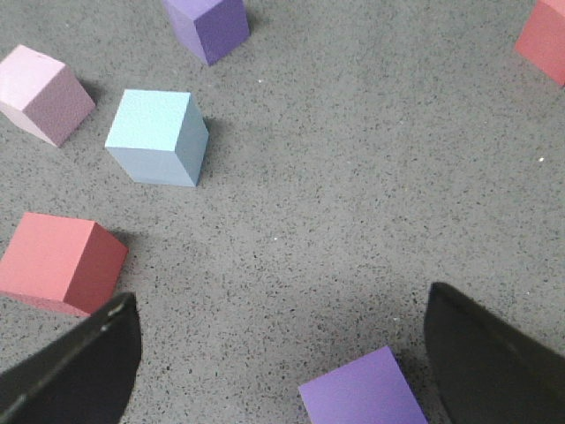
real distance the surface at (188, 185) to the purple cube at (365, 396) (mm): 235
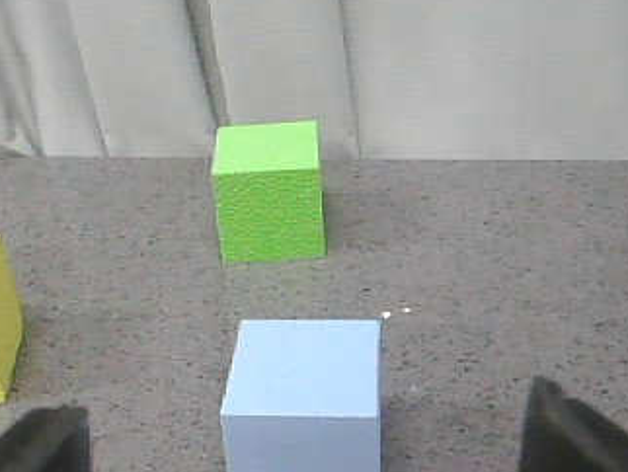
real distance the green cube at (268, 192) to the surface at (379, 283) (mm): 80
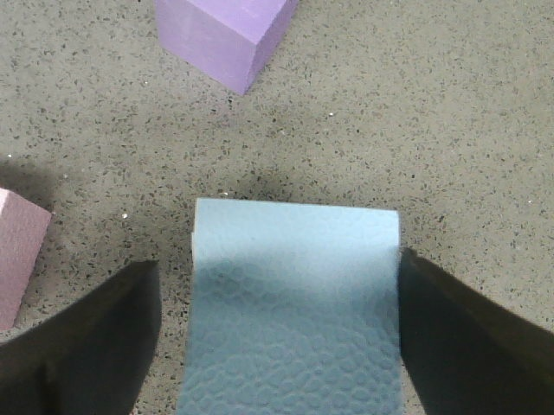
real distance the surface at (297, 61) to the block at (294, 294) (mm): 196
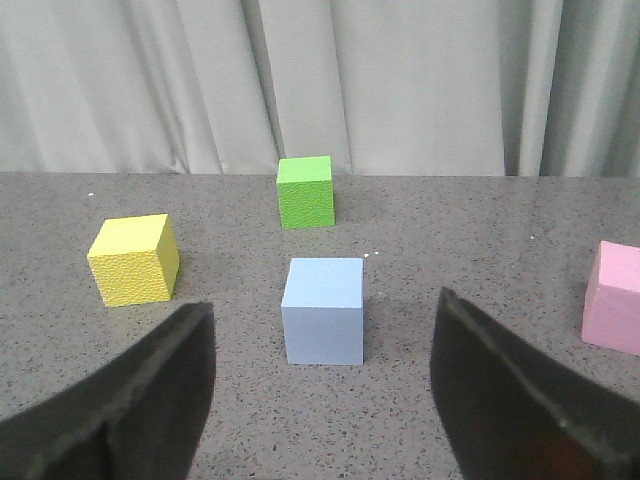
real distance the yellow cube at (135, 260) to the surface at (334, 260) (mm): 180
